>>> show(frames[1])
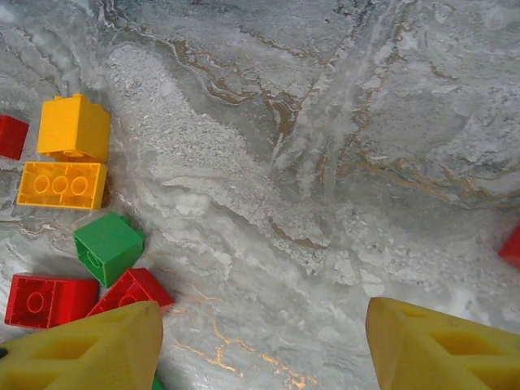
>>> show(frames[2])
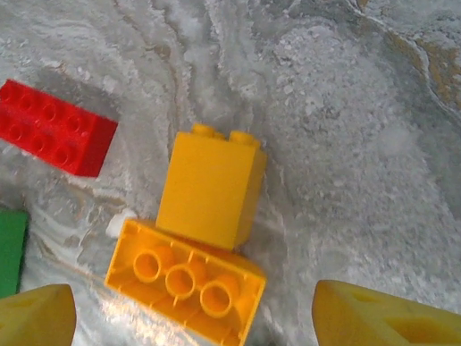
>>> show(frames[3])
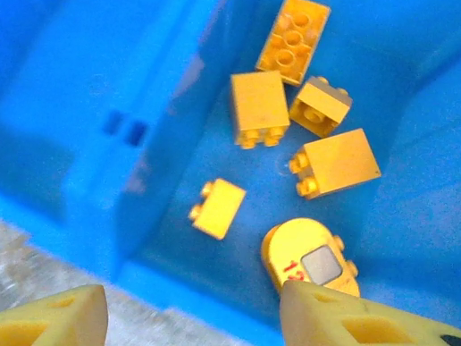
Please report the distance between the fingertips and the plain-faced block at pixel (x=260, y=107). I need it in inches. 6 inches.
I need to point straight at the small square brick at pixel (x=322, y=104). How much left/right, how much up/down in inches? 3 inches right / 1 inch up.
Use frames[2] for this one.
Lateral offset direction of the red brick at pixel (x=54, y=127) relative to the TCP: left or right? Left.
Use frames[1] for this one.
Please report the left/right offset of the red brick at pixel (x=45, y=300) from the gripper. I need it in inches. 6 inches left.
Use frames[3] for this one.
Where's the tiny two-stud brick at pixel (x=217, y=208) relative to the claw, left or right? Right.
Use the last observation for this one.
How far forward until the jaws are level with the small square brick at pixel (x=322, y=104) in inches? 6 inches.
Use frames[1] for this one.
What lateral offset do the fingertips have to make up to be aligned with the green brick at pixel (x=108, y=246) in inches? 4 inches left.
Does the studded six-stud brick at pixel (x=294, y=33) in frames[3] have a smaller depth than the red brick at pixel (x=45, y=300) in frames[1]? No.
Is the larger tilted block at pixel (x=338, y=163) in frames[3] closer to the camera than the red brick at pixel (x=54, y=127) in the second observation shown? No.
